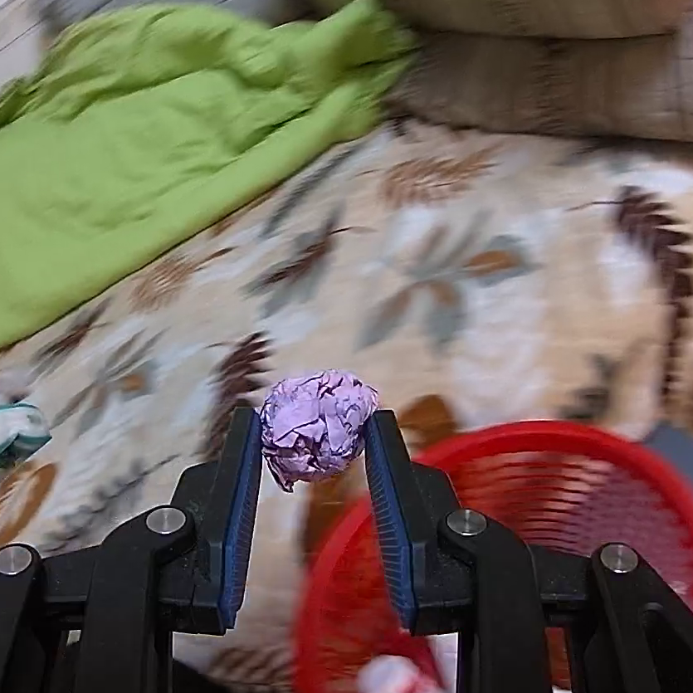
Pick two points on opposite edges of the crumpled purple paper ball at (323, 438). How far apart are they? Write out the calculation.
True size: about 2.8 cm
Edge pixels: (310, 375), (331, 477)
Size in pixels = sqrt((331 - 310)^2 + (477 - 375)^2) = 104 px
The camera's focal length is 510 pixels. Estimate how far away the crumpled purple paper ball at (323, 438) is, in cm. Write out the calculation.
Distance from the camera = focal length * true size / size in pixels = 510 * 2.8 / 104 = 13.7 cm
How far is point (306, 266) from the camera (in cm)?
52.6
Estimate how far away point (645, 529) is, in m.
0.200
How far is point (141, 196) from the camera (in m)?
0.790
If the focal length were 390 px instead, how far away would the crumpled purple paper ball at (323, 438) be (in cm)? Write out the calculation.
Distance from the camera = focal length * true size / size in pixels = 390 * 2.8 / 104 = 10.5 cm
